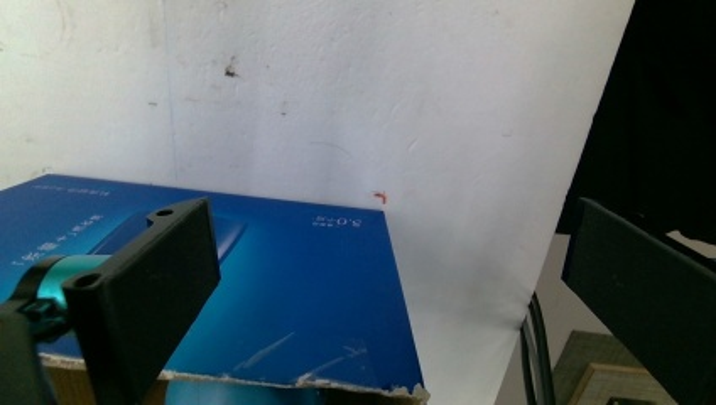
> Does the spot at x=31, y=174 sit beyond the 20 cm mark from the camera? True or false?
True
> Which lies at a shorter distance from the camera: the spot at x=242, y=132 or the spot at x=678, y=176?
Pretty sure it's the spot at x=242, y=132.
> When you look at this picture and think about how far things are from the camera, which would you say is nearer, the spot at x=586, y=71 or the spot at x=458, y=292?
Looks like the spot at x=586, y=71.
> Can you estimate how far the spot at x=242, y=132 is from the spot at x=31, y=174? Use cm.
My estimate is 15.5 cm.
> Is the spot at x=340, y=201 more than 13 cm from where the picture was taken? True or false?
True
> What's the length of the vector from the spot at x=458, y=292 to the spot at x=678, y=176? Use cm.
The distance is about 23.5 cm.
